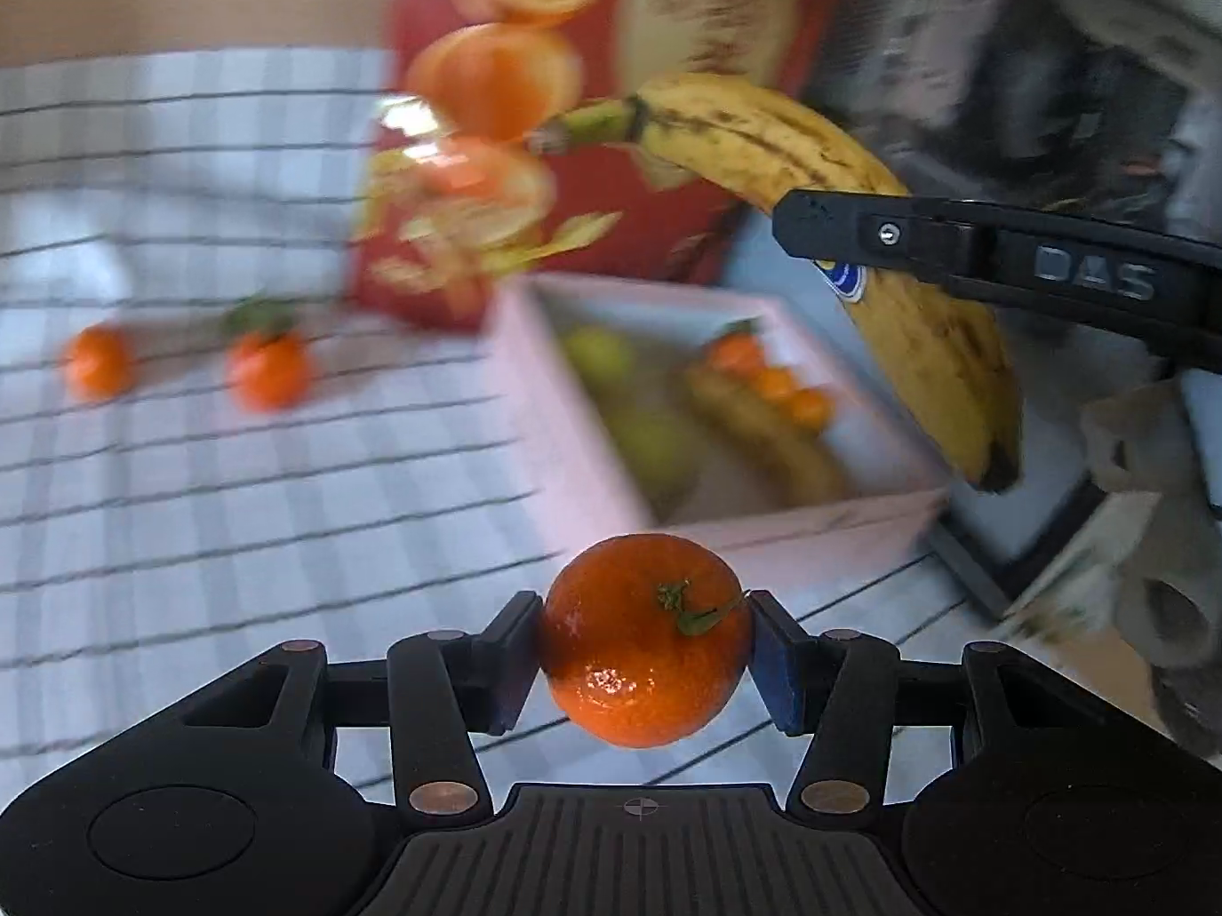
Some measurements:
Leave the leftmost of the two items and take the other. Which one gets taken, the dark screen or the mandarin @ column 643, row 641?
The dark screen
Scanning the image like a line of English text, which would you come to first, the dark screen or the mandarin @ column 643, row 641?
The mandarin
If the picture were mirrored top-to-bottom, would the mandarin @ column 643, row 641 then sit nearer the top edge than the dark screen?
Yes
